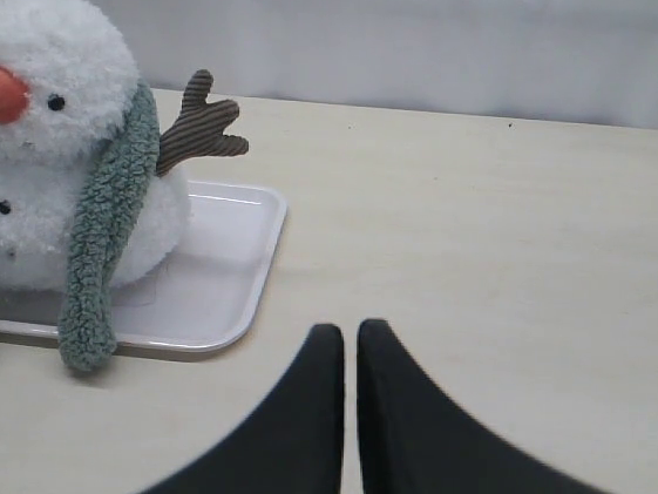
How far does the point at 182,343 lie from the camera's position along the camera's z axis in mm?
358

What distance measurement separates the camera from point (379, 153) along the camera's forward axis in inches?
23.48

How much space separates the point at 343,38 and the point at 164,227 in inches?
15.19

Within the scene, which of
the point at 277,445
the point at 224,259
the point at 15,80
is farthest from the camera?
the point at 224,259

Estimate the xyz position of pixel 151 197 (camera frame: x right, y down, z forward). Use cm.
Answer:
(-10.8, -3.0, 35.1)

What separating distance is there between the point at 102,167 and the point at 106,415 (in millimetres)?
136

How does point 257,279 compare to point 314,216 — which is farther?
point 314,216

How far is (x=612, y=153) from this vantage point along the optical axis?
628 mm

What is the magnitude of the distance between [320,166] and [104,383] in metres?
0.303

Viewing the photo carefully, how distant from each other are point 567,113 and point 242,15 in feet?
1.308

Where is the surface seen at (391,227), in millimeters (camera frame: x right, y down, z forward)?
(52, -17, 485)

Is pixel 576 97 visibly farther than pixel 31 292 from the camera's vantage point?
Yes

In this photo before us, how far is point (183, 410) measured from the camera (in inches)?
12.78

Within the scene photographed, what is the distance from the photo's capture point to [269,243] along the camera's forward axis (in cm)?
44.7

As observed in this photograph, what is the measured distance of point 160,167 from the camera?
35.4cm

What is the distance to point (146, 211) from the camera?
1.151 ft

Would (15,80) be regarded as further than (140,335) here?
No

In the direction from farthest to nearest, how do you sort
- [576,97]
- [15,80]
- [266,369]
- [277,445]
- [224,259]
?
1. [576,97]
2. [224,259]
3. [266,369]
4. [15,80]
5. [277,445]

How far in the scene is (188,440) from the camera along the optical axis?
0.310 metres

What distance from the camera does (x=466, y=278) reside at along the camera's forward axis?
0.435 metres

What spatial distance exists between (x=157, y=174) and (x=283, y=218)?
0.456ft

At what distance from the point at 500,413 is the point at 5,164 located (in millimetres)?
313

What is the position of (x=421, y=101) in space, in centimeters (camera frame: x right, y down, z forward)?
(11.3, -17.7, 70.0)
